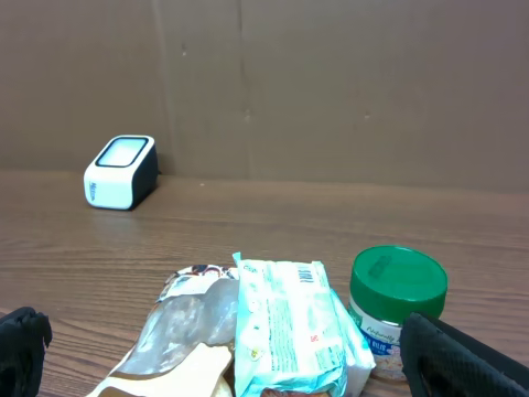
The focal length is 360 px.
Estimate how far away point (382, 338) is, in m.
0.253
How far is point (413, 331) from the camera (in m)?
0.090
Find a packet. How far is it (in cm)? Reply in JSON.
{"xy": [303, 353], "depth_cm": 23.2}
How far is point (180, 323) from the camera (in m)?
0.295
